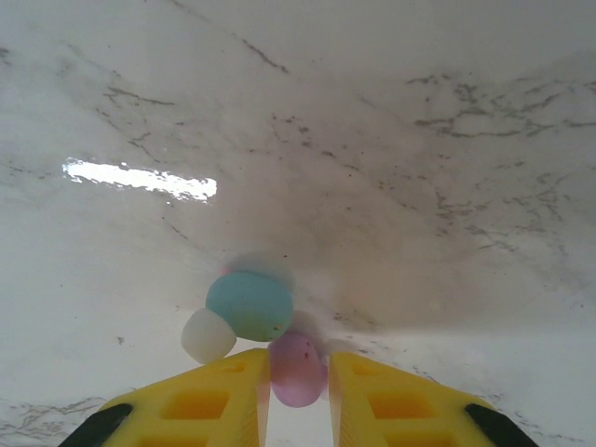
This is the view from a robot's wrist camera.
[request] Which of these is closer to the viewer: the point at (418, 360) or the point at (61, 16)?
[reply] point at (61, 16)
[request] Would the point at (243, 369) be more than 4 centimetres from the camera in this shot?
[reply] yes
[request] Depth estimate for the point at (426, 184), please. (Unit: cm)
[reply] 8.0
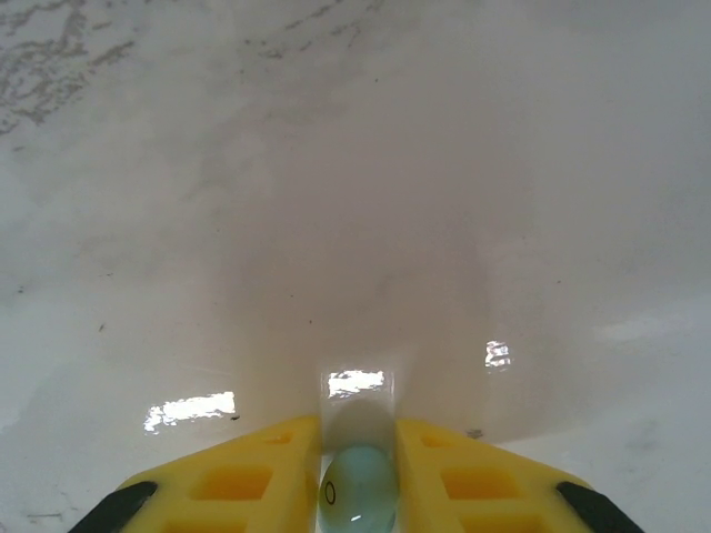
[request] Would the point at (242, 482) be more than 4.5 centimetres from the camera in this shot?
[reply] yes
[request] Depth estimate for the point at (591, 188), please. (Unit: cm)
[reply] 7.2
